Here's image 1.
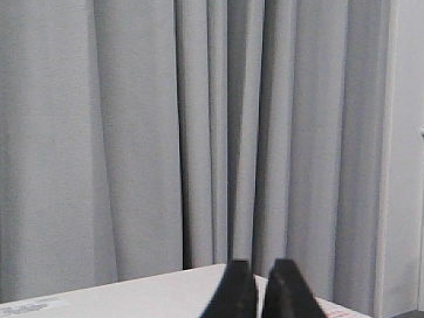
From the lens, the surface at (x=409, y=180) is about 100.6 centimetres away.
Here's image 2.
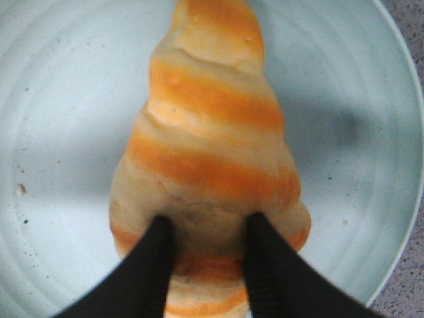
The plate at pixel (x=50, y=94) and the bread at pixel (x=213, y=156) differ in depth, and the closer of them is the bread.
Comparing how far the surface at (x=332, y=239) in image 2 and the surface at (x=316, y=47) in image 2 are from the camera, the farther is the surface at (x=332, y=239) in image 2.
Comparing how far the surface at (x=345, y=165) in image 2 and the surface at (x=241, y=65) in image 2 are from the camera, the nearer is the surface at (x=241, y=65) in image 2.
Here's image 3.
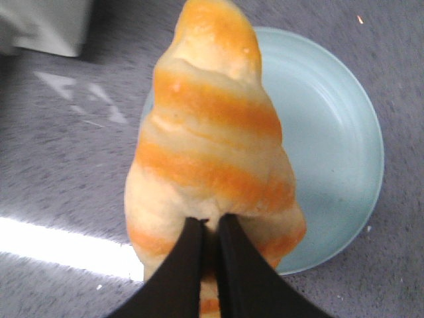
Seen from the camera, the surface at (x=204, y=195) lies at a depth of 10.9 centimetres.
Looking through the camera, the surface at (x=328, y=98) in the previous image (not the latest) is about 15.9 centimetres away.
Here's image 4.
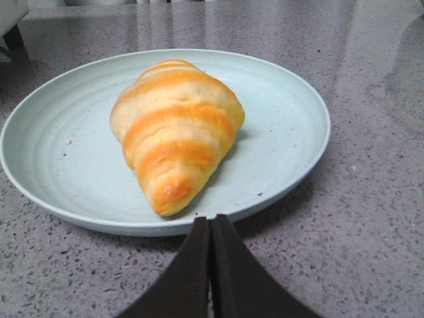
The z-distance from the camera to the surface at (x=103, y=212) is 17.8 centimetres.
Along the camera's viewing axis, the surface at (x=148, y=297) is 6.8 centimetres out.
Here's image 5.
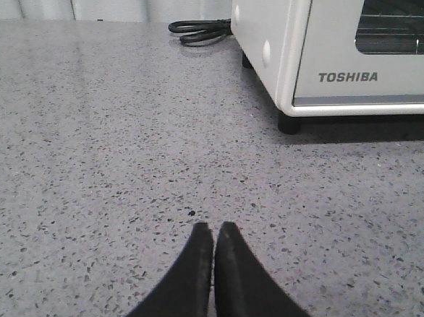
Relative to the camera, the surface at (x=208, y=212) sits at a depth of 20.7 centimetres.
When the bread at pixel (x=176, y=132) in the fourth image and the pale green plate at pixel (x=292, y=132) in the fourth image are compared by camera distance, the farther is the pale green plate.
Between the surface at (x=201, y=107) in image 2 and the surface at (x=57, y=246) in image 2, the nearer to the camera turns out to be the surface at (x=201, y=107) in image 2.
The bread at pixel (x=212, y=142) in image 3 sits 10.9 centimetres from the camera.
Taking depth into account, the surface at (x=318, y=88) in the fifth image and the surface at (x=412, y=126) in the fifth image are 11.1 centimetres apart.
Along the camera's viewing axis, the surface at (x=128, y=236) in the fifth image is 19.1 centimetres out.
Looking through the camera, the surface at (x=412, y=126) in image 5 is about 29.2 centimetres away.
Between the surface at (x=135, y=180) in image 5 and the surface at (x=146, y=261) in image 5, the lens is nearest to the surface at (x=146, y=261) in image 5.
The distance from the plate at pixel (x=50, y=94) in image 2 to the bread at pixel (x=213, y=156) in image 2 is 7.0 centimetres.
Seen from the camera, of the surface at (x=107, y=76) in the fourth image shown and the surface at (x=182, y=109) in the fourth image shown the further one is the surface at (x=107, y=76) in the fourth image shown.
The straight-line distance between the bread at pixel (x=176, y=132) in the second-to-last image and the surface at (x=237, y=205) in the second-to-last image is 5.3 centimetres.
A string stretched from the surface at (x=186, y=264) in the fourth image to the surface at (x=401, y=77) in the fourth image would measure 30.5 centimetres.
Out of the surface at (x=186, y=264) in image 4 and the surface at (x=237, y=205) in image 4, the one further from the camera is the surface at (x=237, y=205) in image 4.
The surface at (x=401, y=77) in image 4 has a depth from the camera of 30.6 centimetres.
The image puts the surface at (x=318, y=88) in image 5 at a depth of 23.6 centimetres.
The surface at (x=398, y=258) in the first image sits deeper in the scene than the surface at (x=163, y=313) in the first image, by 54.0 centimetres.
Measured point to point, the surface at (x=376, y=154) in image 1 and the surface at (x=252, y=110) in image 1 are 28.0 centimetres apart.
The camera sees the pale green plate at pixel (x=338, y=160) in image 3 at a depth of 29.4 centimetres.
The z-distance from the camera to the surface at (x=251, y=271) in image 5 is 8.3 centimetres.
